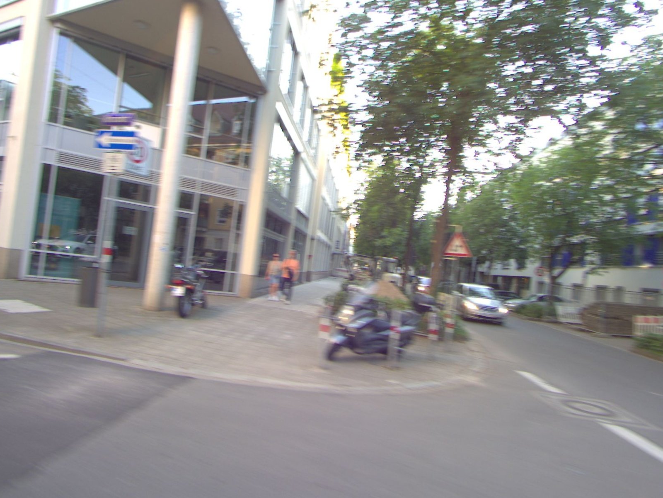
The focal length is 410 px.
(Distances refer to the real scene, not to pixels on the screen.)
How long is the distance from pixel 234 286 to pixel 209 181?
146 inches

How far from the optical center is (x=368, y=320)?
6.78m

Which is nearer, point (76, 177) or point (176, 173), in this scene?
point (176, 173)

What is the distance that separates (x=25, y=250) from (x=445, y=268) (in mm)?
12318

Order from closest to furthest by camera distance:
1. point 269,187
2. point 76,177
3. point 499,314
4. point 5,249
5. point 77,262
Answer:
point 5,249, point 76,177, point 77,262, point 269,187, point 499,314

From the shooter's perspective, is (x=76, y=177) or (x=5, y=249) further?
(x=76, y=177)

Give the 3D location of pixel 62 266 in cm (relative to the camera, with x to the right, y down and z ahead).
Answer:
(-736, 45, 1090)

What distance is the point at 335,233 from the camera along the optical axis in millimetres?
50458

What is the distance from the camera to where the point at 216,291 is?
1285 cm

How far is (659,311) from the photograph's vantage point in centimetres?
1919

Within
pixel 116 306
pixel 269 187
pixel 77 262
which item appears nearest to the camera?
pixel 116 306

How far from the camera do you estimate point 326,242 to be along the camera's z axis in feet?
129

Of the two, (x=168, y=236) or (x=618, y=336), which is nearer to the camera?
(x=168, y=236)

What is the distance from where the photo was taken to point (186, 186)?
12302 millimetres

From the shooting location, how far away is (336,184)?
43.0 m

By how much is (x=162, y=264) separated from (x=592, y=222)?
91.3 feet

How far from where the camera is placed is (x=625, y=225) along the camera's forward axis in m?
22.7

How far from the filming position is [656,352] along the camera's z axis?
14.0 metres

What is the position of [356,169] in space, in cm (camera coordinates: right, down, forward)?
(65, -207, 1123)

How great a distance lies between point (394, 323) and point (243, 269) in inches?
296

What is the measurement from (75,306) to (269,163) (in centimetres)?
771

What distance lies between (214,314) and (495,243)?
31.8 meters

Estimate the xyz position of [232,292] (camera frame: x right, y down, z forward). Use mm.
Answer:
(-3215, 1350, 13100)
